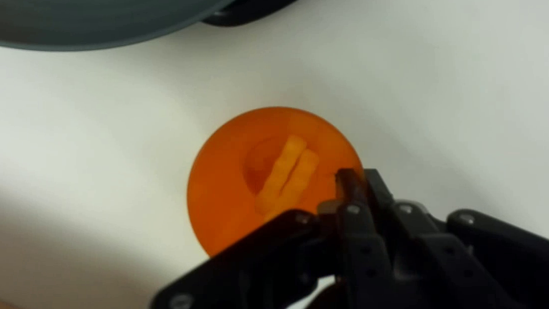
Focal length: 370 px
Checking: how far is the spot at [209, 67] from my camera right now? I need it in centimeters. Answer: It's roughly 22.1cm from the lens.
distance from camera to the spot at [415, 227]? I need it in centimeters. Answer: That's 11.5cm.
Work out whether the spot at [200, 278] or the spot at [182, 13] is the more distant one. Answer: The more distant is the spot at [182, 13].
distance camera the spot at [179, 43]
I need it in centimeters. Answer: About 21.7cm from the camera.
Estimate, in the real 3D scene, the distance from the spot at [200, 278] to the spot at [267, 77]. I need it in centimeters. Answer: It's about 15.4cm.
Estimate, in the real 3D scene, the distance from the spot at [415, 227] to the spot at [182, 13]. I need it in centimeters. Answer: 13.4cm
What's the as-the-crow-flies distance from the spot at [209, 67] to the spot at [382, 31]? I need it in centimeters. Answer: ~11.2cm
What depth would a depth sensor at the camera report for the spot at [382, 31]? I need it in centimeters. Answer: Looks like 23.2cm.
